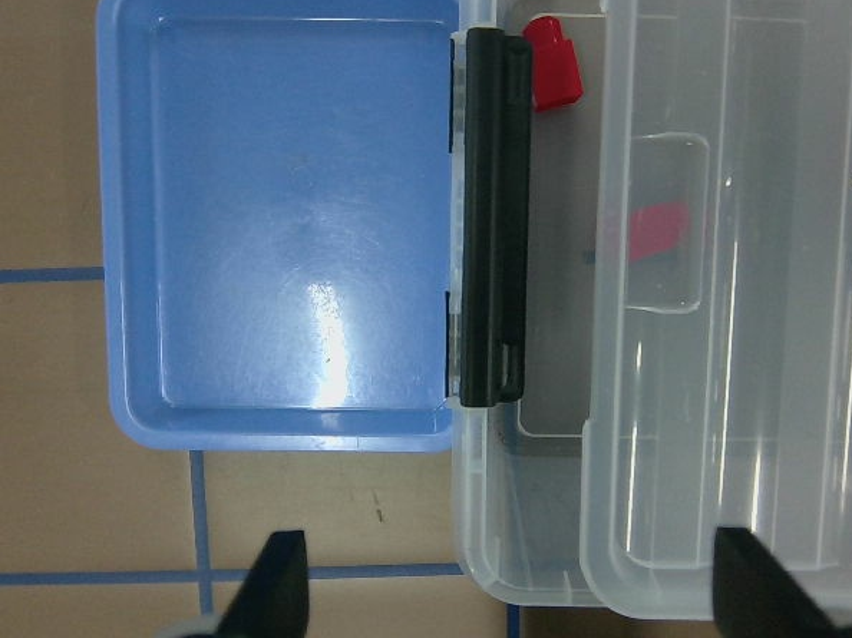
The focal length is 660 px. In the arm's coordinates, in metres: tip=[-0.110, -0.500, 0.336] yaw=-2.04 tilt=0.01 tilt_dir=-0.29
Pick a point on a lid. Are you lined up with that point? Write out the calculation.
Lid: at (276, 99)
Spot straight below the gripper: (489, 385)
Offset right in the image ≈ -0.146 m
Offset up in the image ≈ 0.170 m
Image right, in the arm's axes = (cos(yaw), sin(yaw)) = (cos(-2.04), sin(-2.04)) = (-0.452, -0.892)
Image up, in the arm's axes = (-sin(yaw), cos(yaw)) = (0.892, -0.452)
Move = offset right · image right + offset up · image up = -0.146 · (-0.452, -0.892) + 0.170 · (0.892, -0.452) = (0.218, 0.053) m
Target = tip + move = (-0.110, -0.500) + (0.218, 0.053) = (0.108, -0.447) m
Length of the move = √(0.218² + 0.053²) = 0.224 m
Lined up (within 0.02 m)? 0.224 ≥ 0.02, so no
